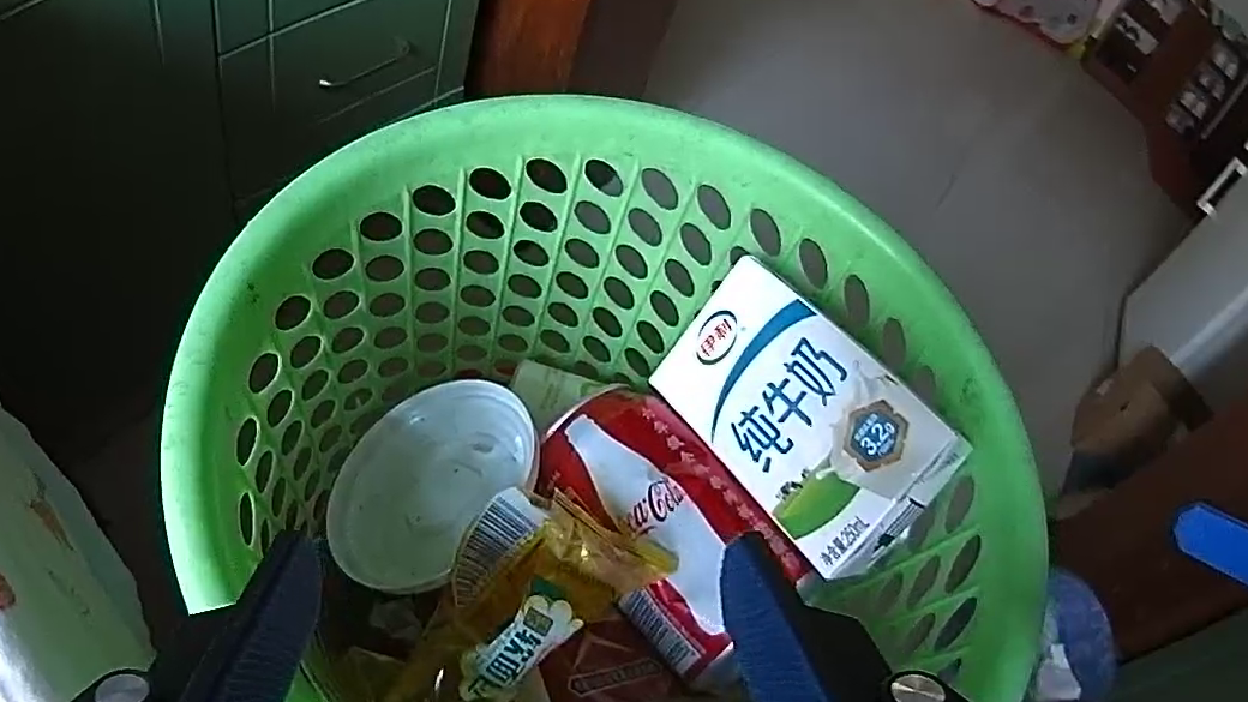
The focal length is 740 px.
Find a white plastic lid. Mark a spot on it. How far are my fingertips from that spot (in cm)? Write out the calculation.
Where the fingertips would meet: pixel (519, 547), depth ≈ 13.1 cm
White plastic lid: pixel (418, 480), depth ≈ 29.9 cm
Forward = object depth - fingertip depth = 29.9 - 13.1 = 16.8 cm
Right of the fingertips ≈ -4.2 cm
Down from the fingertips ≈ 1.7 cm
Distance = sqrt(forward^2 + right^2 + down^2) = sqrt(16.8^2 + (-4.2)^2 + 1.7^2) = 17.4 cm
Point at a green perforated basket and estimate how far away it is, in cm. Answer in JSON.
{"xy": [498, 231], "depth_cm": 29.8}
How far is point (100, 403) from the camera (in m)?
0.828
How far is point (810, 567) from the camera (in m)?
0.232
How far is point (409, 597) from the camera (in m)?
0.265
